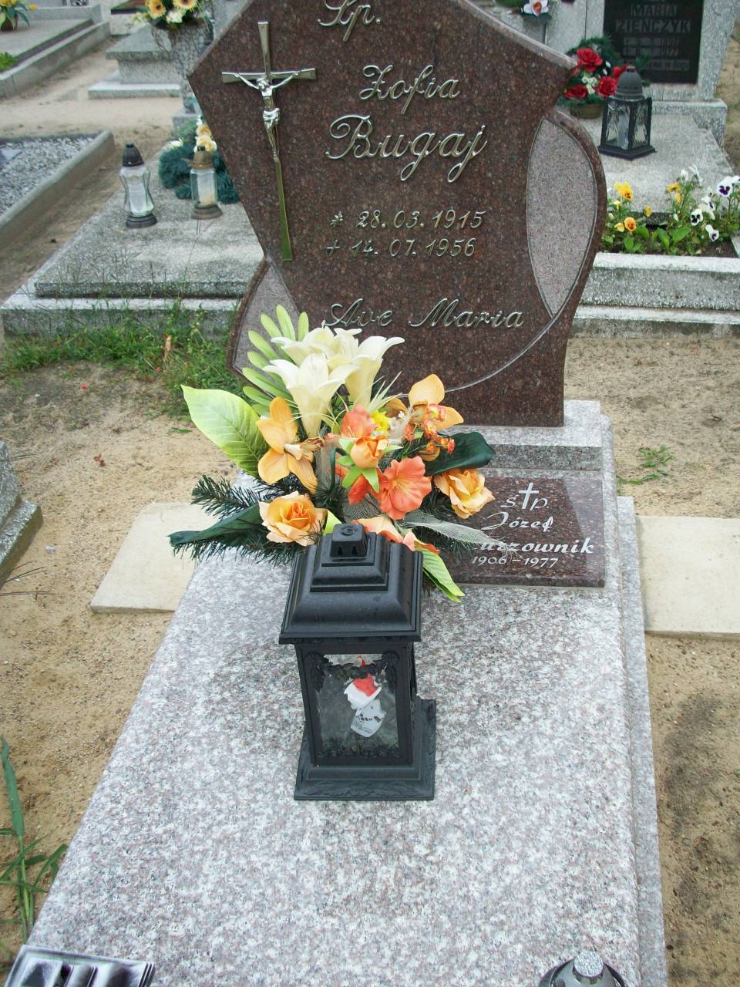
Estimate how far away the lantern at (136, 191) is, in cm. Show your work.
Opposite edges: (128, 143), (142, 228)
True span ~ 29.0 cm
Span in pixels = sqrt((142 - 128)**2 + (228 - 143)**2) = 86 px
Focal length ~ 1050 px
Distance from the camera = focal length * true span / span in pixels = 1050 * 29.0 / 86 = 354.1 cm
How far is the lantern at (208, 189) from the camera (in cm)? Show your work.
Opposite edges: (203, 150), (207, 219)
True span ~ 23.8 cm
Span in pixels = sqrt((207 - 203)**2 + (219 - 150)**2) = 69 px
Distance from the camera = focal length * true span / span in pixels = 1050 * 23.8 / 69 = 362.2 cm
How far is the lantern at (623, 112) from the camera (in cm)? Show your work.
Opposite edges: (635, 68), (625, 159)
True span ~ 32.8 cm
Span in pixels = sqrt((635 - 625)**2 + (159 - 68)**2) = 92 px
Distance from the camera = focal length * true span / span in pixels = 1050 * 32.8 / 92 = 374.3 cm
